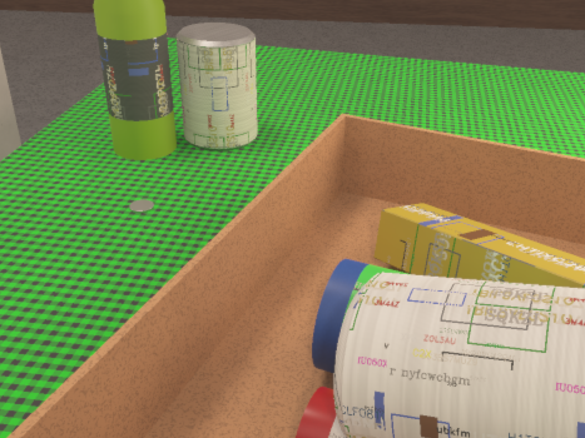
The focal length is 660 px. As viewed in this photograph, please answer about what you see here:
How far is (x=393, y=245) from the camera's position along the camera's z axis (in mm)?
461

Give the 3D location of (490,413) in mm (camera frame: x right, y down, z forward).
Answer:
(68, 67, 223)

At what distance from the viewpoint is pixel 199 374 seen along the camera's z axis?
0.39 meters

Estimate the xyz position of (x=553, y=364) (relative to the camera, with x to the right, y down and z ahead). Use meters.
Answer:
(0.088, 0.049, 0.216)

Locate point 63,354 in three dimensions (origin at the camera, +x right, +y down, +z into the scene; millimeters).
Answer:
(-138, 82, 414)

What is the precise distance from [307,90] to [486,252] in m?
0.46

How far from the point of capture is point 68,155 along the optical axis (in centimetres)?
64.8

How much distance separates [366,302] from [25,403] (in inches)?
8.88

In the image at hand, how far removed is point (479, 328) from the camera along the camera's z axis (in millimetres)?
233

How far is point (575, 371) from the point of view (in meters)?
0.21

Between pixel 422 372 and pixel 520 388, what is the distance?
3.5 cm

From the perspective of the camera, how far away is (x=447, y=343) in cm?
23.4

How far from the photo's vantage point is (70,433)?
0.966ft

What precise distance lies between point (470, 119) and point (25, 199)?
1.547 ft

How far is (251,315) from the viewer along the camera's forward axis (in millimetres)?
439

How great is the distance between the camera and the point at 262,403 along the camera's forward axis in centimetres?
37.4
